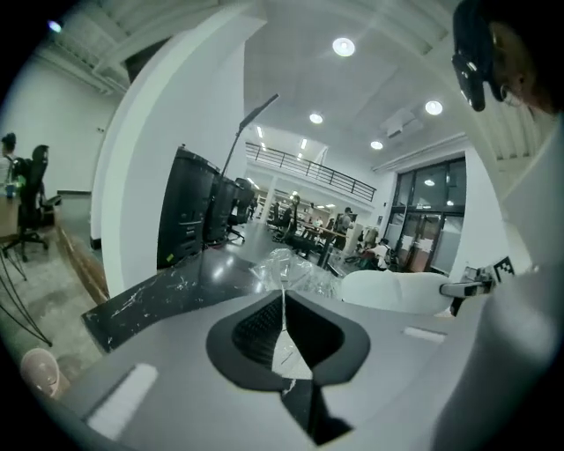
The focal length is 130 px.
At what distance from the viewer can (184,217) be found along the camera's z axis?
36.61 inches

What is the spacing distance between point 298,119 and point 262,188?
144.76 inches

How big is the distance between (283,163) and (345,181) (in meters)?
3.198

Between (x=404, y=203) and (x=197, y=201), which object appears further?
(x=404, y=203)

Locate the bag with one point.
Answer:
[291, 267]

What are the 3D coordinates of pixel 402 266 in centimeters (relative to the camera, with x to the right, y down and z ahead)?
(438.6, 150.1, 375.1)

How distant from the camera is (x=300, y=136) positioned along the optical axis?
5714mm

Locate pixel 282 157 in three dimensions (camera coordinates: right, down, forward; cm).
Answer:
(3.7, -336.6, 613.9)

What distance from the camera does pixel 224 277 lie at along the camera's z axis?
0.376 metres

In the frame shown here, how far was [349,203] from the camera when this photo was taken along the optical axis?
19.925 ft

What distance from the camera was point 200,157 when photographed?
2.789 feet

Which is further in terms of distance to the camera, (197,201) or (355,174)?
(355,174)

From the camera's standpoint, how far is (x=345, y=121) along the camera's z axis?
424.8 centimetres

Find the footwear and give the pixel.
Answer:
[397, 291]

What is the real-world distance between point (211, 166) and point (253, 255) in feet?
4.758

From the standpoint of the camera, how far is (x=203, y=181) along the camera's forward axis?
1034 mm

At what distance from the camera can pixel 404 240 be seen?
3.999m

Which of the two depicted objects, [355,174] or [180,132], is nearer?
[180,132]

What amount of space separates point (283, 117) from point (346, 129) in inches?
113.50
